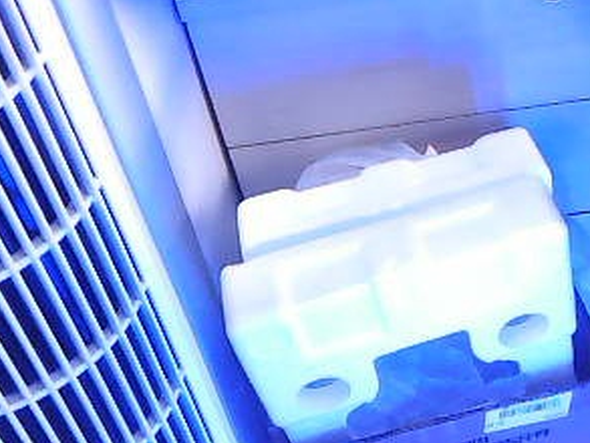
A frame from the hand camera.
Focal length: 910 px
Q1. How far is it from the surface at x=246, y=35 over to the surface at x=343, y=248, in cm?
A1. Roughly 29.9 cm.

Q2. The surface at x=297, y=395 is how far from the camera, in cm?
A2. I'd estimate 72.8 cm.

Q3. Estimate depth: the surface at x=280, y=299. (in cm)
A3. It's roughly 66.4 cm from the lens.

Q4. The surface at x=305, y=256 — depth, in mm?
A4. 682 mm.

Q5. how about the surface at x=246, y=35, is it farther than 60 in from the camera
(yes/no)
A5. no

